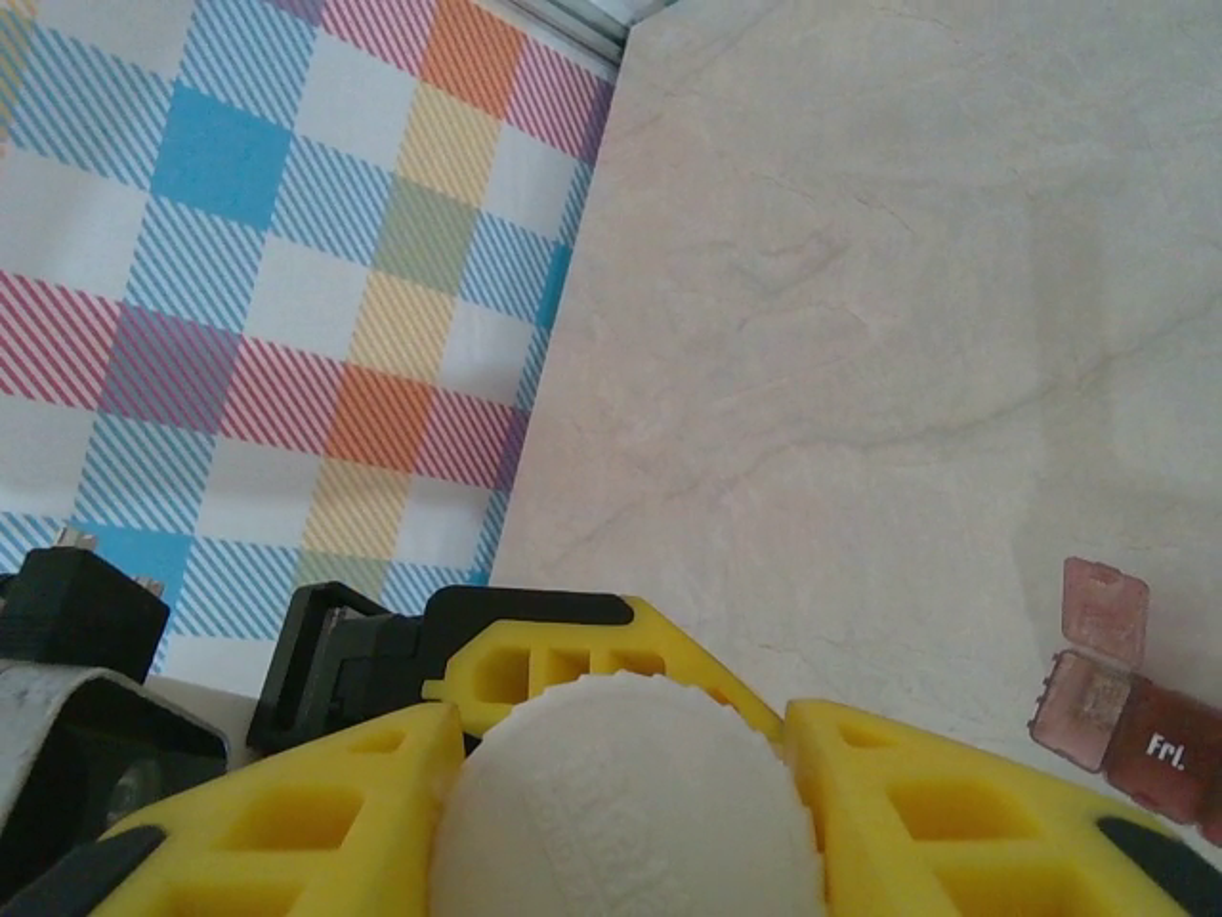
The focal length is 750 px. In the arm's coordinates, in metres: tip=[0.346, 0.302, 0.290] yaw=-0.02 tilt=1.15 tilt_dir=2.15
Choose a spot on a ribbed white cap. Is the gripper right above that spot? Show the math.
Ribbed white cap: at (631, 831)
Going straight down, the gripper lands at: (614, 744)
Gap right in the image: about 0.013 m
Gap up in the image: about -0.009 m
Image right, in the arm's axes = (cos(yaw), sin(yaw)) = (cos(-0.02), sin(-0.02)) = (1.000, -0.020)
Image up, in the arm's axes = (-sin(yaw), cos(yaw)) = (0.020, 1.000)
Move = gap right * image right + gap up * image up = 0.013 * (1.000, -0.020) + (-0.009) * (0.020, 1.000) = (0.013, -0.009) m
New position = tip + move = (0.346, 0.302) + (0.013, -0.009) = (0.359, 0.293) m
Length of the move = sqrt(0.013^2 + (-0.009)^2) = 0.016 m
Lined up (within 0.02 m)? 0.016 < 0.02, so yes
